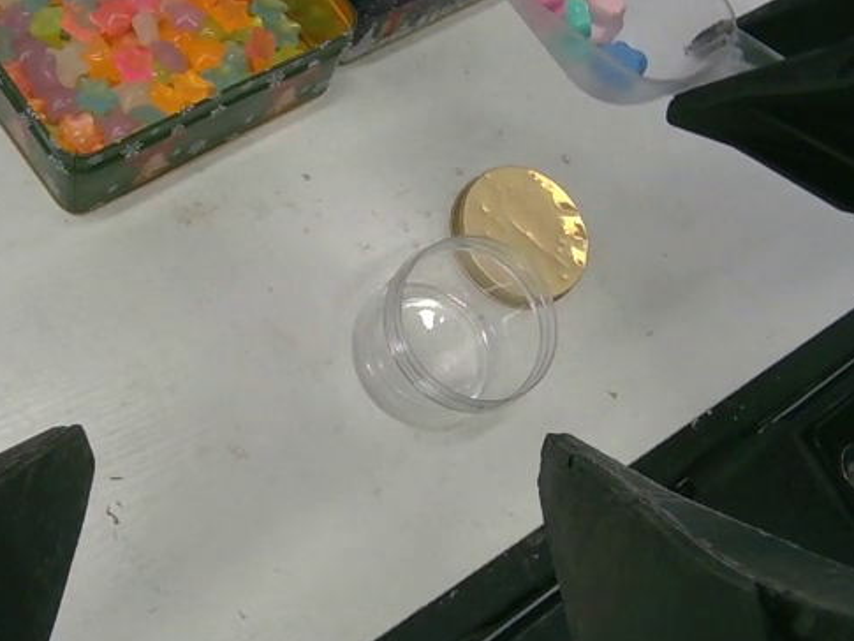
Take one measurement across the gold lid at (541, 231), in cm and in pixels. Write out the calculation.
Physical span ~ 8.2 cm
Edge pixels: (468, 185), (587, 260)
Apparent span = sqrt((587 - 468)**2 + (260 - 185)**2) = 141 px
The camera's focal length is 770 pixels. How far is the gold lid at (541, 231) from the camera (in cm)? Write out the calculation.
Depth = focal length * physical span / apparent span = 770 * 8.2 / 141 = 44.8 cm
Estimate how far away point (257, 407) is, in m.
0.368
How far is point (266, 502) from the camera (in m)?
0.357
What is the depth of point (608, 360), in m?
0.442
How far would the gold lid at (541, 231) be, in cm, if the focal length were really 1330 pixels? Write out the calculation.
Depth = focal length * physical span / apparent span = 1330 * 8.2 / 141 = 77.3 cm
